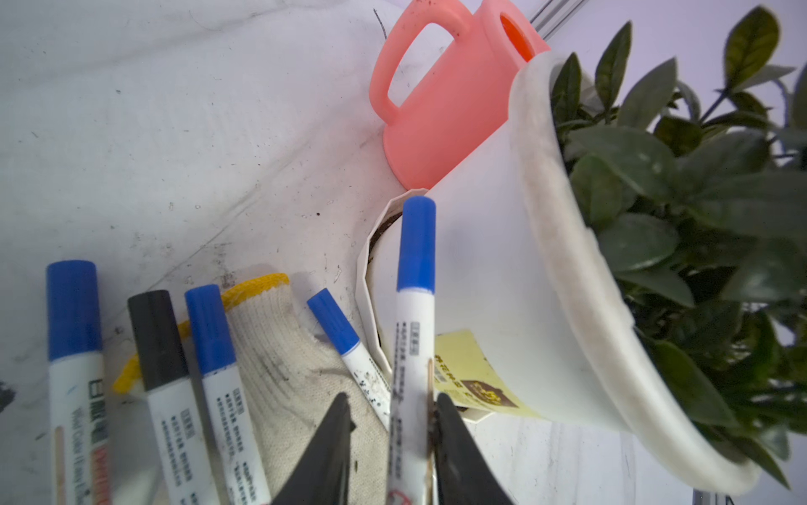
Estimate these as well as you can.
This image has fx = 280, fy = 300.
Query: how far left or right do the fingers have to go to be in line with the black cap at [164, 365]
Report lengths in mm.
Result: Seen from the wrist camera, the black cap at [164, 365] is offset from the fingertips by 88 millimetres to the left.
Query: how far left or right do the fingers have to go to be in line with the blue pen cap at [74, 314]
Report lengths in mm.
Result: Seen from the wrist camera, the blue pen cap at [74, 314] is offset from the fingertips by 121 millimetres to the left.
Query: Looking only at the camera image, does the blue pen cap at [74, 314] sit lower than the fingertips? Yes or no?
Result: No.
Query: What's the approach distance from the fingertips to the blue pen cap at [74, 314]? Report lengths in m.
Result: In the pointing direction, the distance still to close between the jaws and the blue pen cap at [74, 314] is 0.025 metres.
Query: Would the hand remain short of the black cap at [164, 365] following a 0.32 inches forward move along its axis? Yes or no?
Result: Yes
